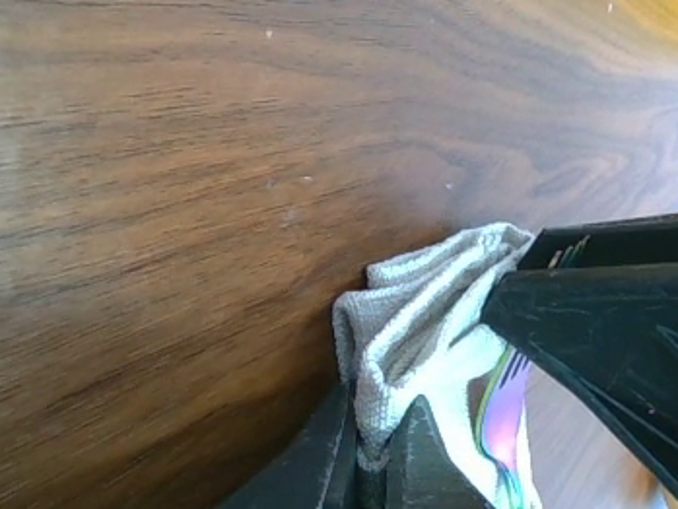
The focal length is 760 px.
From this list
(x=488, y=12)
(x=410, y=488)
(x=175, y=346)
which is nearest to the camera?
(x=410, y=488)

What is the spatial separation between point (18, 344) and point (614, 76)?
0.254 metres

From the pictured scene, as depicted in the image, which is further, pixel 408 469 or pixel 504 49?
pixel 504 49

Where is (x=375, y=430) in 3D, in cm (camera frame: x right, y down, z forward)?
(0.6, 2.8, 12.1)

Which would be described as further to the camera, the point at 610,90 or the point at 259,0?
the point at 610,90

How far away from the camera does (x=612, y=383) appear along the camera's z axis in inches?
5.95

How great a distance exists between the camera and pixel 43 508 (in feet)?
0.323

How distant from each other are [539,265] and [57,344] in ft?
0.384

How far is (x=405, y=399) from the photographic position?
12.5cm

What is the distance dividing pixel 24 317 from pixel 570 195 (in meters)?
0.206

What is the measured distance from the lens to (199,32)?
0.109 m

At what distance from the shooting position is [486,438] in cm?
17.6

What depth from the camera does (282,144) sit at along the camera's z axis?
127 mm

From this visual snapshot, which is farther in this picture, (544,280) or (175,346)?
(544,280)

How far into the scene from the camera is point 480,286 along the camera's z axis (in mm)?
156

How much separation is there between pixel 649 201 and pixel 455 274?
253mm

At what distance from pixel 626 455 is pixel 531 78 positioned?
0.920 ft

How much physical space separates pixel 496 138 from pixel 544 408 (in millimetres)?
117

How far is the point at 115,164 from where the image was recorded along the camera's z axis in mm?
101

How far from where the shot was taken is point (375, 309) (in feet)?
0.466

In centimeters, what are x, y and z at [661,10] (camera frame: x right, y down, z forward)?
(14.6, -11.0, 33.1)

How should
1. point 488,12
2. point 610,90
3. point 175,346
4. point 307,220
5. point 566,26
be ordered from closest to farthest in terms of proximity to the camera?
point 175,346, point 307,220, point 488,12, point 566,26, point 610,90

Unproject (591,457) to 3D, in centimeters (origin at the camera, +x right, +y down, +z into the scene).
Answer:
(11.8, 9.5, 34.0)
